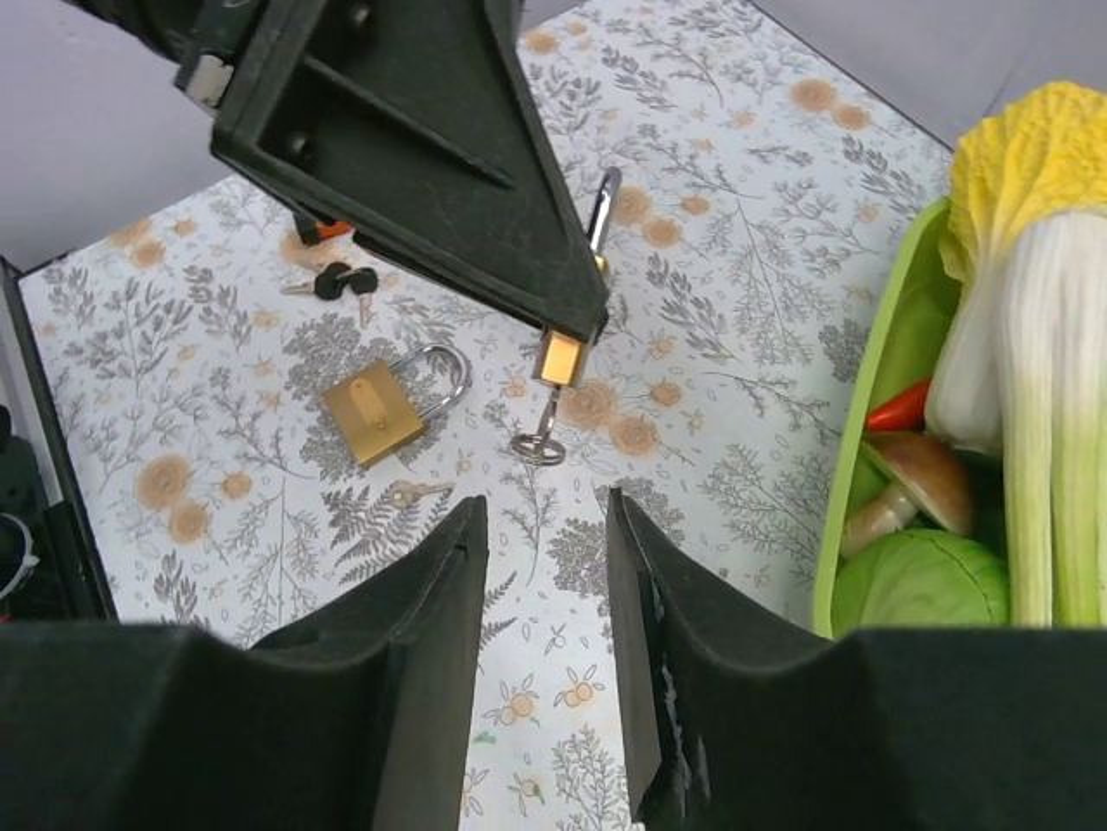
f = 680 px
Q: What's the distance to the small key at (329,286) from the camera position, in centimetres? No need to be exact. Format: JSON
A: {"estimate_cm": 53}
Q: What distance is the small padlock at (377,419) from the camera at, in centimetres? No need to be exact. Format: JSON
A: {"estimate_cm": 46}
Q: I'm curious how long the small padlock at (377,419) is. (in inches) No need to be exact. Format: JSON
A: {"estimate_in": 4}
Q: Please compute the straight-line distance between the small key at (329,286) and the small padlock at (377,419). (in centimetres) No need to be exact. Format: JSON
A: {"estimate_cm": 14}
